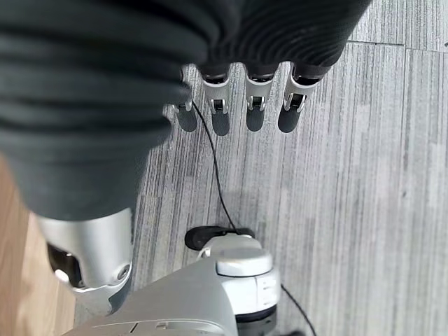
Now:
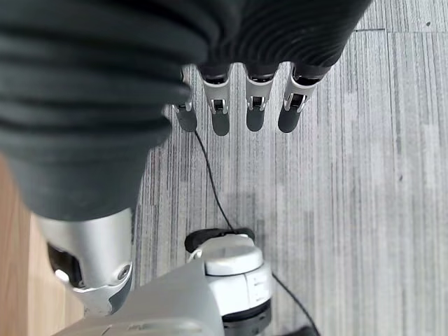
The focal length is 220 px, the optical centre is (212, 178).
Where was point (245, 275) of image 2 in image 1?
[255, 278]
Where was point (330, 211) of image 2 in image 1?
[331, 220]
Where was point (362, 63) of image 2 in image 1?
[378, 76]
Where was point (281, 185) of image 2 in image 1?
[285, 189]
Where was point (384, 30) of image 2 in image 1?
[403, 46]
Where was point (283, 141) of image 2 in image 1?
[292, 146]
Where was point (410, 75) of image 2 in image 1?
[424, 94]
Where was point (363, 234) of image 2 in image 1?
[362, 245]
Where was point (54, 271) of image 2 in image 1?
on the gripper
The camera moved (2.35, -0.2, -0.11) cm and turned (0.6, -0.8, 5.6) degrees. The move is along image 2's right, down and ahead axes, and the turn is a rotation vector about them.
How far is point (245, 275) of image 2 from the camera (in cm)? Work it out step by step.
In image 1: (255, 278)
Lens distortion: small
With the camera's turn undone = (255, 278) rotated by (-0.6, 0.8, -5.6) degrees = (268, 276)
Shift in x = 268 - 245 = 23 px
Pixels from centre = 268 - 212 = 56 px
Depth = (focal length × move right - pixels from centre × move ahead) / shift = (220 × 2.35 - 56 × (-0.11)) / 23 = (517 - (-6.16)) / 23 = 523.16 / 23 = 22.7 cm
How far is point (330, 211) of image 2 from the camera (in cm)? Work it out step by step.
In image 1: (331, 220)
Lens distortion: small
With the camera's turn undone = (331, 220) rotated by (-0.6, 0.8, -5.6) degrees = (339, 211)
Shift in x = 339 - 330 = 9 px, too small to triangulate
Depth ≈ 56.7 cm
